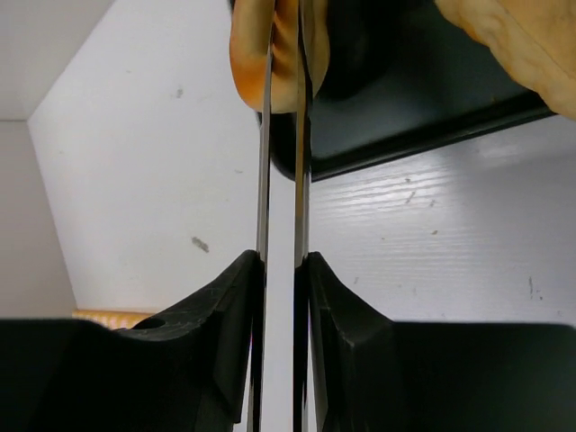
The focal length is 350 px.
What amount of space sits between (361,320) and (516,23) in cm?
12.7

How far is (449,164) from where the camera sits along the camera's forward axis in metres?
0.21

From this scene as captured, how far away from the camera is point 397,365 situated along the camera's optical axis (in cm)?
3.1

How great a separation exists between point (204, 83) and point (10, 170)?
62.6cm

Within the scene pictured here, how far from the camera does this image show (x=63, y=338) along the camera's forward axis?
3.3cm

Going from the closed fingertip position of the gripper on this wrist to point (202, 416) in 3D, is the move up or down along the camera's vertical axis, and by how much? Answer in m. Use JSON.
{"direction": "down", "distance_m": 0.023}

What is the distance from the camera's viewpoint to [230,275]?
111 millimetres

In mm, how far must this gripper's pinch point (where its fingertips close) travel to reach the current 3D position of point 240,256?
21

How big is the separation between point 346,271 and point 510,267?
113 millimetres

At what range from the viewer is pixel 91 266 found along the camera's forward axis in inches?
26.02

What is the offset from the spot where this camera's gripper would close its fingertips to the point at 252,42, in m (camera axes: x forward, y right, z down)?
(0.027, -0.016, -0.105)

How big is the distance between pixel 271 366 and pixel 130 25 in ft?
1.36

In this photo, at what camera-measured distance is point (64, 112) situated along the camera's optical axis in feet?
1.96

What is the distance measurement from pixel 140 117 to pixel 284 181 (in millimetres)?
246

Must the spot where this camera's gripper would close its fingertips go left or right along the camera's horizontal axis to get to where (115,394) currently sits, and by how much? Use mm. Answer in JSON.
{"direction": "left", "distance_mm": 16}

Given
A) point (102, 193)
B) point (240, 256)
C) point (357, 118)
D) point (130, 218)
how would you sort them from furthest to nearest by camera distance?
point (102, 193), point (130, 218), point (357, 118), point (240, 256)

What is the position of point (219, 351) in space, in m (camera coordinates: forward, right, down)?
(0.080, -0.017, 0.031)

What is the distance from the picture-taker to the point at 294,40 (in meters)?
0.17

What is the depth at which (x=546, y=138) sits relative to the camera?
177 millimetres

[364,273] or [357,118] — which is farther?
[364,273]

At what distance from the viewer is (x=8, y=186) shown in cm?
71.3

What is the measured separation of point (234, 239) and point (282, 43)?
226 millimetres

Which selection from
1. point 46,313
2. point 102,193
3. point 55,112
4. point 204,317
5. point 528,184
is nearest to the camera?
point 204,317

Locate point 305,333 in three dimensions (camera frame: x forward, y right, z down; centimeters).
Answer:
(12.2, 0.3, 4.1)

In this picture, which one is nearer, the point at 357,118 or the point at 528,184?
the point at 528,184

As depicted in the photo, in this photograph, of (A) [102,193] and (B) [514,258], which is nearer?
(B) [514,258]

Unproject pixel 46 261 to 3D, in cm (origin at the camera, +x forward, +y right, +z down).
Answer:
(74.6, -53.3, 10.3)
